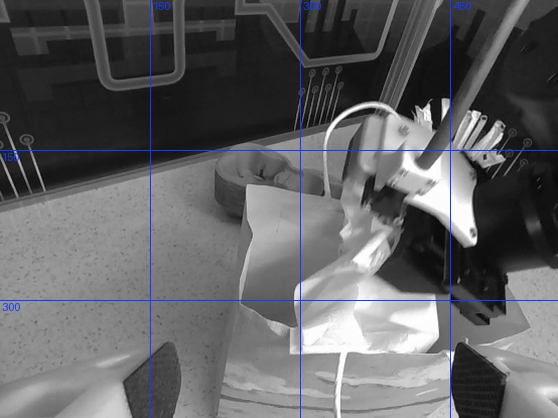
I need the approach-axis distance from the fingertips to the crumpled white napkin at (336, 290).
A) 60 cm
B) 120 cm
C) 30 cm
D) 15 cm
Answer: D) 15 cm
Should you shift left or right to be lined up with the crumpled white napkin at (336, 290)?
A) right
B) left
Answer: A) right
